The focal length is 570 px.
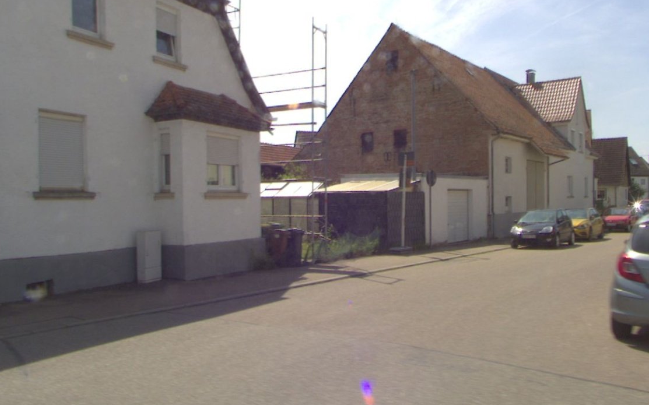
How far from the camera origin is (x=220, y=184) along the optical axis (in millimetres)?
13108

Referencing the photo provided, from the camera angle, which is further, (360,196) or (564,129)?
(564,129)

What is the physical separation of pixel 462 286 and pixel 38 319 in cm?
738

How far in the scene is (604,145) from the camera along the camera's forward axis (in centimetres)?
6835

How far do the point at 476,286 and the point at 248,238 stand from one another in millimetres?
5599

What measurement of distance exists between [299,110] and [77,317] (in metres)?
9.65

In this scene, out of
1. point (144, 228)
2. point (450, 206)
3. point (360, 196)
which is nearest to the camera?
point (144, 228)

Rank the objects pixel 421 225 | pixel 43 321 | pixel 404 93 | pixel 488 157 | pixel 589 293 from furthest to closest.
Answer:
pixel 404 93 → pixel 488 157 → pixel 421 225 → pixel 589 293 → pixel 43 321

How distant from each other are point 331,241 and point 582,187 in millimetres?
28157

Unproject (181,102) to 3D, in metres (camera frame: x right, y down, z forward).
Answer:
(-2.90, -1.96, 11.67)

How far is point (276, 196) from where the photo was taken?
20962 mm

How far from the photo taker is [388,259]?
16.8 metres

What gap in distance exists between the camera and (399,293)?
10.4 m

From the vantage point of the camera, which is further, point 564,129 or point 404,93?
point 564,129

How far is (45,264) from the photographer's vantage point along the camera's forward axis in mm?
9800

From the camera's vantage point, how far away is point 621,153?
6634cm

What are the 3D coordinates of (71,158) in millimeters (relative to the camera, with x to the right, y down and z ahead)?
(-4625, -770, 10459)

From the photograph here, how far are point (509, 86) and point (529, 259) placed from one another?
2478cm

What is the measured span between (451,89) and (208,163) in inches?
686

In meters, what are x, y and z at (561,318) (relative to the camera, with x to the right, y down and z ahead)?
(3.26, 1.54, 7.88)

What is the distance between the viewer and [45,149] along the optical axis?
10.0 m

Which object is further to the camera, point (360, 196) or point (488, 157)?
point (488, 157)

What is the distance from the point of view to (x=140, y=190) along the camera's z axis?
38.8 feet
